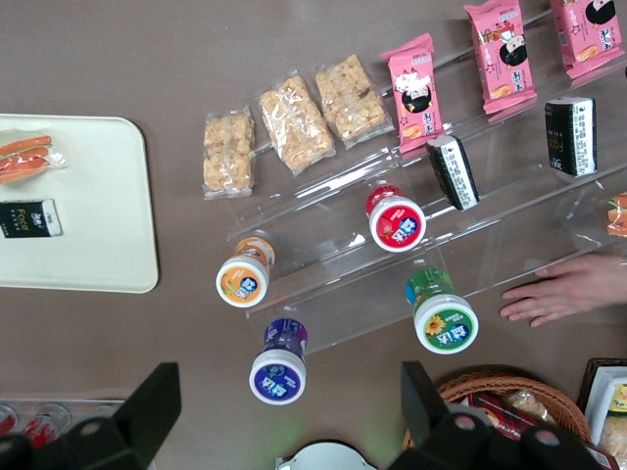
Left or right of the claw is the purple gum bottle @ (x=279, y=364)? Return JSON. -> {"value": "left"}
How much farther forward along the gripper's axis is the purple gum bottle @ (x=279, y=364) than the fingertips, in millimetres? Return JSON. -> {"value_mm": 191}
